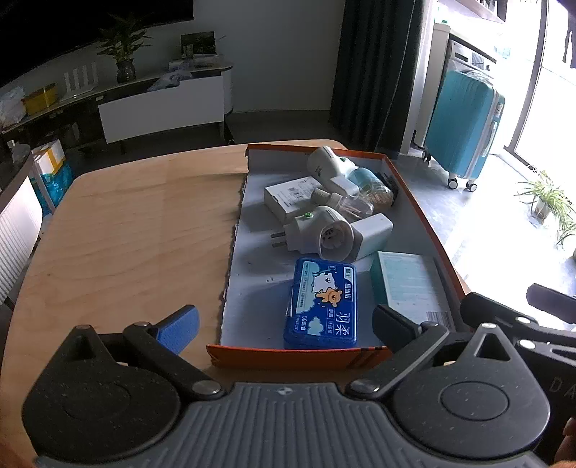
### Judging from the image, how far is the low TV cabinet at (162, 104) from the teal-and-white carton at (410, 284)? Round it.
116 cm

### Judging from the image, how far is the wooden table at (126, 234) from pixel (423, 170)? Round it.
142 cm

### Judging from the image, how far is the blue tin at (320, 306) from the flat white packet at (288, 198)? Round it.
16 cm

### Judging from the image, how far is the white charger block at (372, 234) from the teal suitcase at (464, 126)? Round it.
119 cm

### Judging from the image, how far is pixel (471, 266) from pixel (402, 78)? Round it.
87 cm

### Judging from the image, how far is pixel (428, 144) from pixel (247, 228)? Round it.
145 cm

